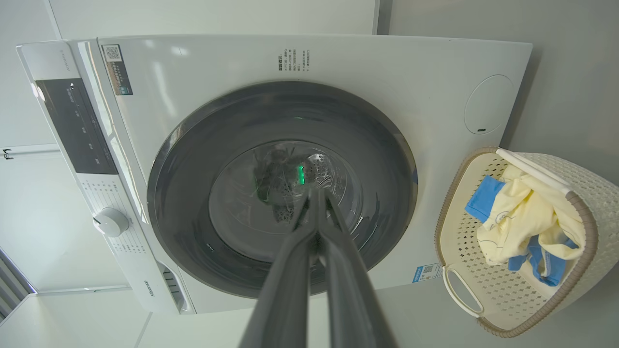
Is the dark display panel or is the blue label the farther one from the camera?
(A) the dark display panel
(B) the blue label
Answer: B
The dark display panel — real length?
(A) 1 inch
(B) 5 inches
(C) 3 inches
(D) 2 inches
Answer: B
